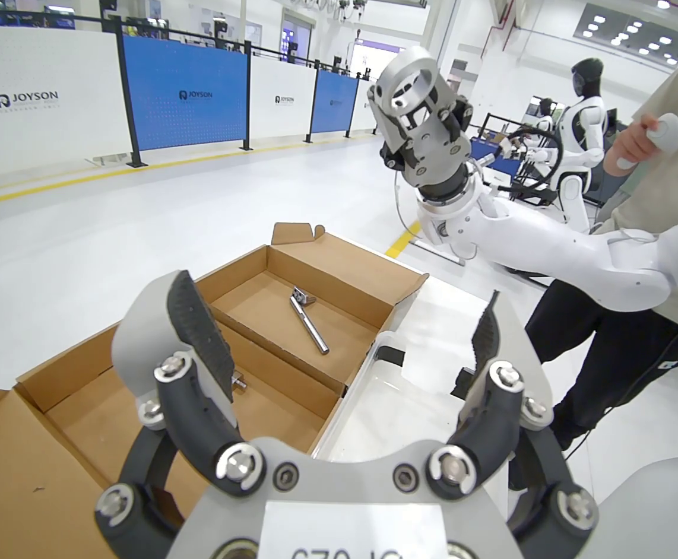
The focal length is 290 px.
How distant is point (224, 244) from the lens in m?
1.880

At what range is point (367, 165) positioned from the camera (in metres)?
3.821

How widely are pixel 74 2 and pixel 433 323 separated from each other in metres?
4.272

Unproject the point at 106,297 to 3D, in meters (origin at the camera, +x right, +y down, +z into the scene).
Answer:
(-1.133, 0.088, 1.359)

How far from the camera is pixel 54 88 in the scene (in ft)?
6.226

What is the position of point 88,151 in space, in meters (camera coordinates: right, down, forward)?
(-2.111, -1.077, 2.296)

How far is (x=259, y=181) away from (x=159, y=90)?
1.174 metres

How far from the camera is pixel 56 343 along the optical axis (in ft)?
3.651

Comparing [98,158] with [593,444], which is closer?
[593,444]

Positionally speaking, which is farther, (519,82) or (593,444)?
(519,82)

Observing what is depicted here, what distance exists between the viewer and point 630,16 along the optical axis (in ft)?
13.521

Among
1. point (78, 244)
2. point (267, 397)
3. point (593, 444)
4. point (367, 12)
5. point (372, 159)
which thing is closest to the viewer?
point (267, 397)

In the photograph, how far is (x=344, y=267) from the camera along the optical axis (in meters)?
0.689

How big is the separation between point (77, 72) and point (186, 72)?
0.914 metres

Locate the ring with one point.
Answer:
[403, 79]

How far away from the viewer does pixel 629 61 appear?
4417 millimetres

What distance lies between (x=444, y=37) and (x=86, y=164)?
5.362 metres

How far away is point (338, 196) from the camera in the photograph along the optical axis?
2.857 metres
